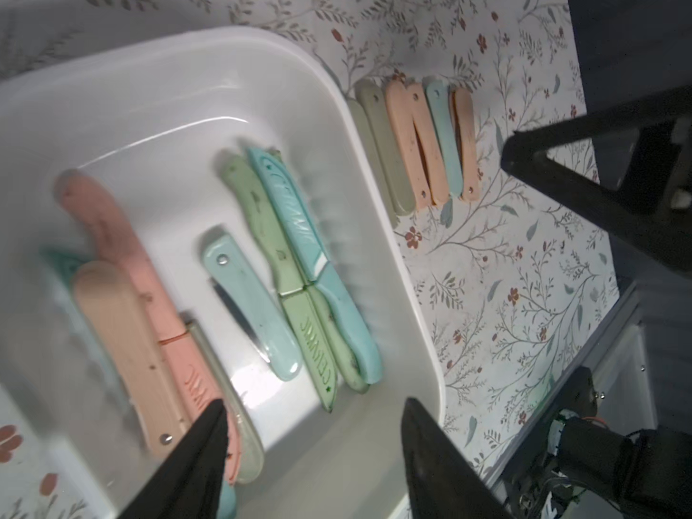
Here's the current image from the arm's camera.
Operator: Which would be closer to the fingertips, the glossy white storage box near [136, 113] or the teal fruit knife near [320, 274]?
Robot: The teal fruit knife.
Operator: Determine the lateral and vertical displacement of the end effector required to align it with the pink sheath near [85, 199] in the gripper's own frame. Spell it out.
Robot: Left one hundred eight millimetres / up thirty-three millimetres.
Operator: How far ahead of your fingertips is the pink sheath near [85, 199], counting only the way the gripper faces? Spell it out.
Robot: Eighty millimetres.
